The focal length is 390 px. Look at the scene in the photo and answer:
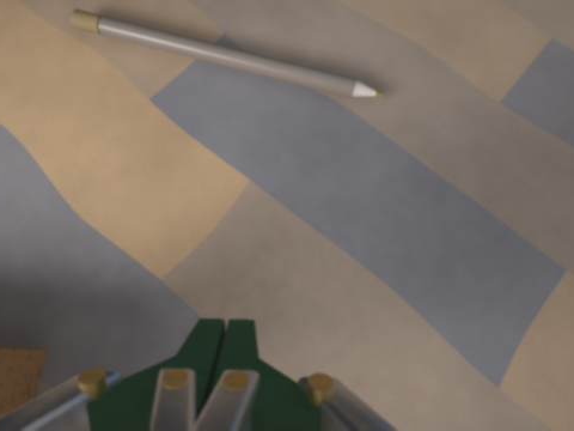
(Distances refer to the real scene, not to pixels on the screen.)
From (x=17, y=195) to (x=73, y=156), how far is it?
0.026 metres

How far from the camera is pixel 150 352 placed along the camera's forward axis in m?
0.133

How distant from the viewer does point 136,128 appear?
0.163 meters

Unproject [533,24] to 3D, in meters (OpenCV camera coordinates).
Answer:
(0.120, -0.093, 0.192)

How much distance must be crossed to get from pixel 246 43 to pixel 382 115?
0.235ft

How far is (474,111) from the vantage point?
17.3 cm

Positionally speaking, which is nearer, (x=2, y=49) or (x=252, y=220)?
(x=252, y=220)

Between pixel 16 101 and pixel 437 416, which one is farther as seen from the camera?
pixel 16 101

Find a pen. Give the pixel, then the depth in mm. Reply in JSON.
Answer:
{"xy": [221, 55], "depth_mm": 169}

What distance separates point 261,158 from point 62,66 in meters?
0.102

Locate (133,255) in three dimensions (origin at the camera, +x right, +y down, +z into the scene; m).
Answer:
(-0.058, 0.015, 0.144)

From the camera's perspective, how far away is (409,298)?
144mm

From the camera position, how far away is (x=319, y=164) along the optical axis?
161mm

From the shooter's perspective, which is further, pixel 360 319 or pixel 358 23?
pixel 358 23

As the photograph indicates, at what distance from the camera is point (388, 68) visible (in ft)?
0.587

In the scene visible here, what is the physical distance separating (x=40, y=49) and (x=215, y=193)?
0.111 metres

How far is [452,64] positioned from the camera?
0.595 ft

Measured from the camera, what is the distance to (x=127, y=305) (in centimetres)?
13.8
